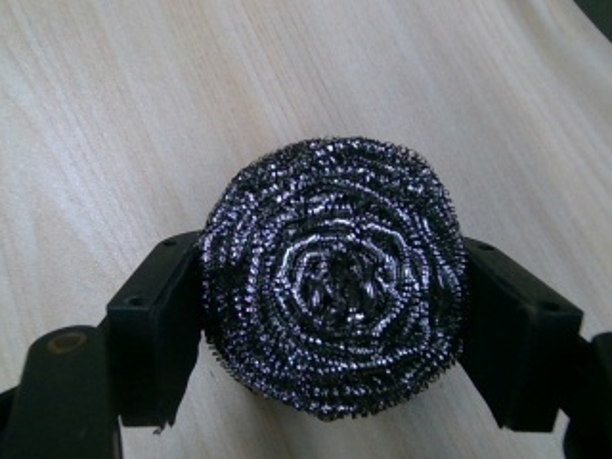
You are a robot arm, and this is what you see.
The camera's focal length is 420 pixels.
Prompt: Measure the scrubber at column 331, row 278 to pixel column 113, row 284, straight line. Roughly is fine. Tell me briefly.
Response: Roughly 8 centimeters in a straight line.

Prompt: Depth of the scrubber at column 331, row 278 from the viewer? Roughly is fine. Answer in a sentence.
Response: I'd estimate 7 centimeters.

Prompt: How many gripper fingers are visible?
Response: There are two gripper fingers visible.

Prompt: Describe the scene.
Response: A round, shiny metal scourer sits between the black fingers of a gripper. Below it is a pale surface with a wood-grain pattern. A small dark area shows at the top right corner.

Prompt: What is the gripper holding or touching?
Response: A round metal scourer

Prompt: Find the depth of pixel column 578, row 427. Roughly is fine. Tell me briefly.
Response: Around 6 centimeters.

